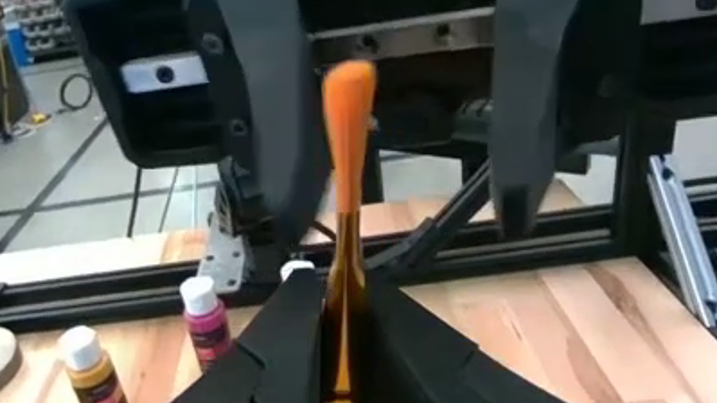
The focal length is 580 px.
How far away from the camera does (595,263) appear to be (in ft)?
1.977

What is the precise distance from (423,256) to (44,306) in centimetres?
40.5

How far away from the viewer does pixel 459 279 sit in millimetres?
598

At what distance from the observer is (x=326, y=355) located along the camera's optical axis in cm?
9.3

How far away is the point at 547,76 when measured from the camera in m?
0.107

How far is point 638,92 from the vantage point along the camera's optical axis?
16.3 cm

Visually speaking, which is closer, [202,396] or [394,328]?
[202,396]

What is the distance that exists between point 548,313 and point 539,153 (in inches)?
18.78

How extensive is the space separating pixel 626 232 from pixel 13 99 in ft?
13.928

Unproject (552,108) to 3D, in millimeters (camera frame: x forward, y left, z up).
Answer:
(110, -34, 17)

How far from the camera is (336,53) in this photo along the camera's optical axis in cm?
15.5

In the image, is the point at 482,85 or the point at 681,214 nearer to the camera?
the point at 482,85

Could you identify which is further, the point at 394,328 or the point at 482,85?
the point at 482,85

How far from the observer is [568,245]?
60.7 cm

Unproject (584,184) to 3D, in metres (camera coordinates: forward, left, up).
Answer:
(0.734, -0.266, 0.021)

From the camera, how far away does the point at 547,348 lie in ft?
1.659

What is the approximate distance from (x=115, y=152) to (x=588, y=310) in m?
3.272

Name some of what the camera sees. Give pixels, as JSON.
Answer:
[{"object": "thin brush", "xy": [342, 254]}]
